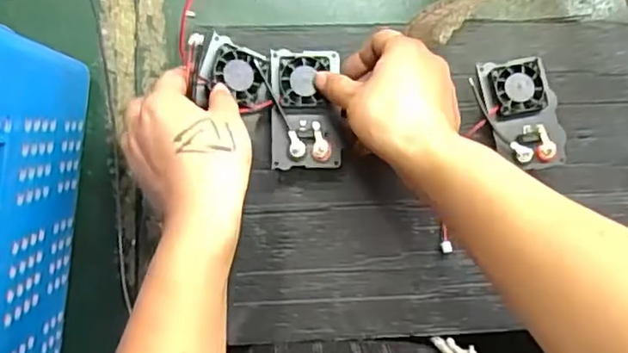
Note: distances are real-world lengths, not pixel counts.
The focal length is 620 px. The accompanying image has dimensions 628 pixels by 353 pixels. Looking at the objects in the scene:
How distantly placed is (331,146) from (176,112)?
13.2 centimetres

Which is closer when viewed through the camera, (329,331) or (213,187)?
(213,187)

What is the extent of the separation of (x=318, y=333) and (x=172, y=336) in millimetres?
208

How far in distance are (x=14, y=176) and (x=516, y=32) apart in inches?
15.48

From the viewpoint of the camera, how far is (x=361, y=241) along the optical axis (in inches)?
20.37

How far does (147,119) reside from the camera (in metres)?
0.401

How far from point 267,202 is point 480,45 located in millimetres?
218

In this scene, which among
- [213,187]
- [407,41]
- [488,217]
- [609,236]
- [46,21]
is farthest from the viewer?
[46,21]

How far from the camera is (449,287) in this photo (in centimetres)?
52.4

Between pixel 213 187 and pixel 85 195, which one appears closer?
pixel 213 187

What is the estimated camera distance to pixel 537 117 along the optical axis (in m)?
0.497

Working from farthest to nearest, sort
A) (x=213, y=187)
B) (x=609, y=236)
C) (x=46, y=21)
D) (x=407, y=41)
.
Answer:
1. (x=46, y=21)
2. (x=407, y=41)
3. (x=213, y=187)
4. (x=609, y=236)

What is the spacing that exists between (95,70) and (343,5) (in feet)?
0.678

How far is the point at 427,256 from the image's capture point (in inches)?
20.60

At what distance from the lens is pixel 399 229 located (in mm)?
521

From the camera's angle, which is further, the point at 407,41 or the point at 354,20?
the point at 354,20

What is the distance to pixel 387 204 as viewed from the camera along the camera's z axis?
0.519 metres

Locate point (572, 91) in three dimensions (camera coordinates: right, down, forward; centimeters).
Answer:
(21.8, -7.1, 52.2)

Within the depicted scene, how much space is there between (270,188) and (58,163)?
0.534 feet

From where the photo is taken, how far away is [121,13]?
19.49 inches

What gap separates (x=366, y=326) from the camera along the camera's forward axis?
0.522m

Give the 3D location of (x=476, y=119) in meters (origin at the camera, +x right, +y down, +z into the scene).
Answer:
(0.132, -0.046, 0.504)

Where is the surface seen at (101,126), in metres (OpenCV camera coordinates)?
(-0.171, -0.040, 0.501)
